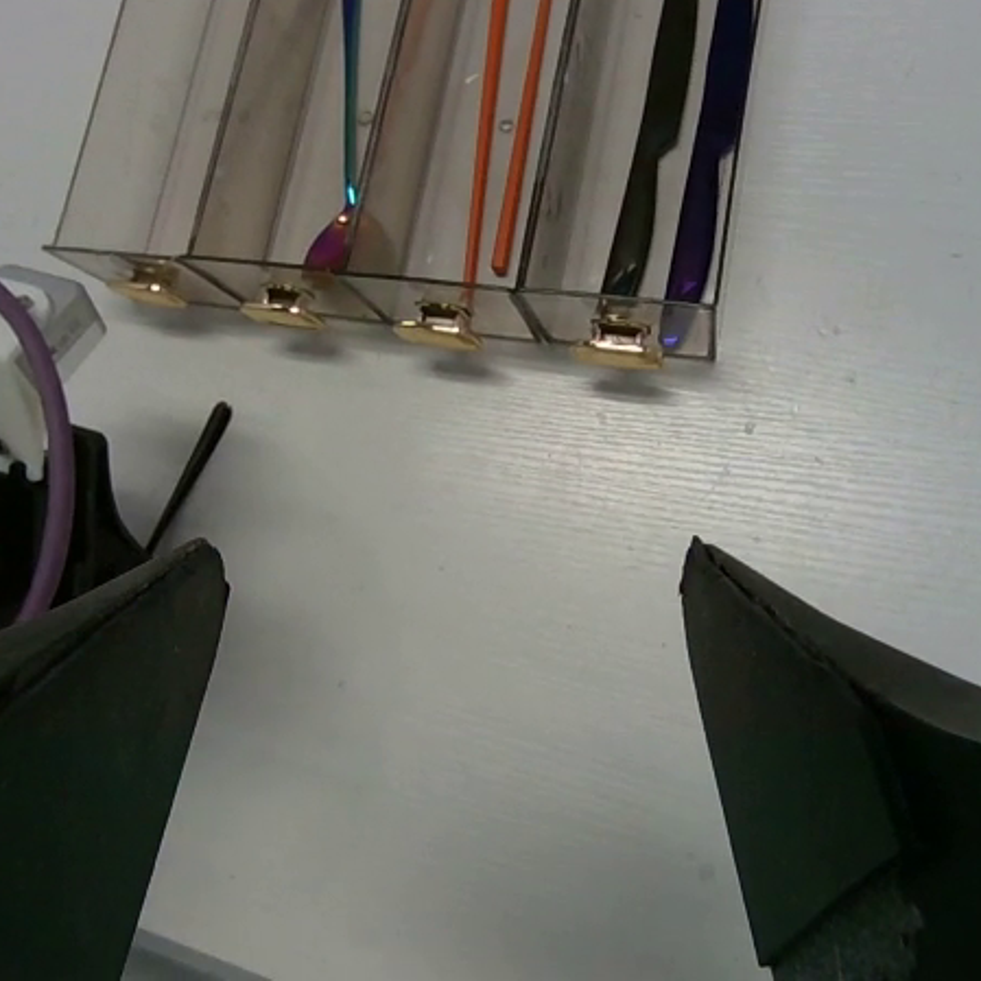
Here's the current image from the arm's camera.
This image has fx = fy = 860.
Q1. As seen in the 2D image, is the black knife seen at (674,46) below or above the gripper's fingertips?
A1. Above

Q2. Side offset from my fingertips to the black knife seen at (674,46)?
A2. Right 94 mm

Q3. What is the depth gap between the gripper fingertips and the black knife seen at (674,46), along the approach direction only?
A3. Approximately 339 mm

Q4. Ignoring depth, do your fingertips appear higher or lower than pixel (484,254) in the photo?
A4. Lower

